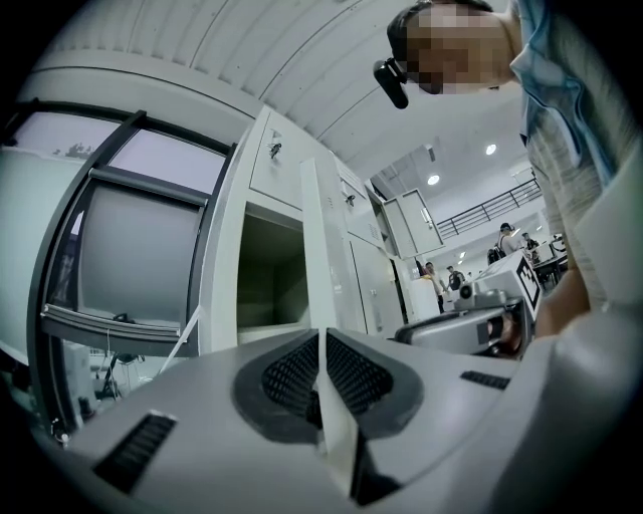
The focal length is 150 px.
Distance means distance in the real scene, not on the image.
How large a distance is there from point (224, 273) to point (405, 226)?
0.893 metres

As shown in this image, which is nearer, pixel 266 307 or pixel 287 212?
pixel 287 212

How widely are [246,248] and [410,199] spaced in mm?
913

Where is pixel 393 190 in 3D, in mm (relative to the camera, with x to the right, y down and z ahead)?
(2193, -2114, 4275)

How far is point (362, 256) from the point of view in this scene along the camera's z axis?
420 millimetres

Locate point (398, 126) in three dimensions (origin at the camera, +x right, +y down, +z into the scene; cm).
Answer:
(78.2, -136.7, 118.9)

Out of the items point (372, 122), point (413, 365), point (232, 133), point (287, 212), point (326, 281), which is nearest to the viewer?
point (413, 365)

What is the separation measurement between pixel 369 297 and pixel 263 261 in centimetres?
39.2

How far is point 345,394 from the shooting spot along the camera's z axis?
79 millimetres

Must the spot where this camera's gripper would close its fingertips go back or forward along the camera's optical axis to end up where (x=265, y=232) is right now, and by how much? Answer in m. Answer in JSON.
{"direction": "forward", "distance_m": 0.214}

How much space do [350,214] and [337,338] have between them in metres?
0.425

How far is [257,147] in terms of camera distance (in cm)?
27.5

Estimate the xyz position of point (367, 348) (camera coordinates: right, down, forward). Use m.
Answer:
(0.024, 0.050, 0.074)

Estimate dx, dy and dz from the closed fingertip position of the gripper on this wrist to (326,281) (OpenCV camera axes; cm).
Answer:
(-0.6, -3.3, 1.7)

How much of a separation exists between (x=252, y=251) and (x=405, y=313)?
0.577 metres

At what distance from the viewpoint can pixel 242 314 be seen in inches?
19.23

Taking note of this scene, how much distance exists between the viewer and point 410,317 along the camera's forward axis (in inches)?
19.32

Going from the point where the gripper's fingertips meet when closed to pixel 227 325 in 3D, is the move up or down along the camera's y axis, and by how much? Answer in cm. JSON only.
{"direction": "down", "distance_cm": 2.7}

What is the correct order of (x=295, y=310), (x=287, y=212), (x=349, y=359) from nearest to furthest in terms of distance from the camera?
(x=349, y=359)
(x=287, y=212)
(x=295, y=310)

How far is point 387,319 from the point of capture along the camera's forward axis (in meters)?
0.398

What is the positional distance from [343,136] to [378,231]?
1.364 m

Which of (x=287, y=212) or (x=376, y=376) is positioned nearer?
(x=376, y=376)

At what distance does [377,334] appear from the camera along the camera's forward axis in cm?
33.1

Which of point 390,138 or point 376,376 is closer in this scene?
point 376,376

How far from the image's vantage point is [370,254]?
464 millimetres

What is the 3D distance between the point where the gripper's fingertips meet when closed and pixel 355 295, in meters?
0.227

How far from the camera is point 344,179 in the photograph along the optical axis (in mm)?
548
